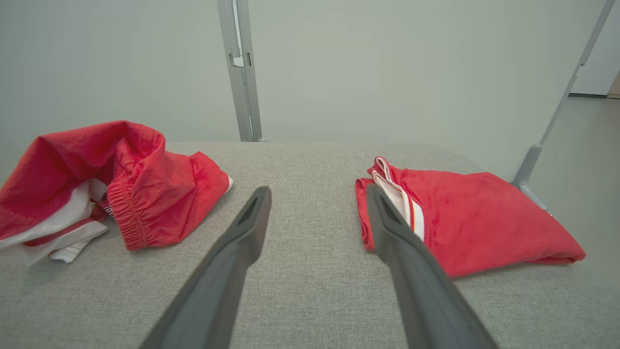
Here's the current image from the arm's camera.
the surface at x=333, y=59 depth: 0.686 meters
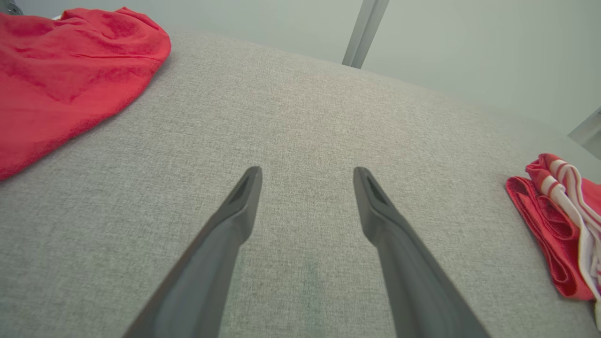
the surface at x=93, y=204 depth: 0.140 meters
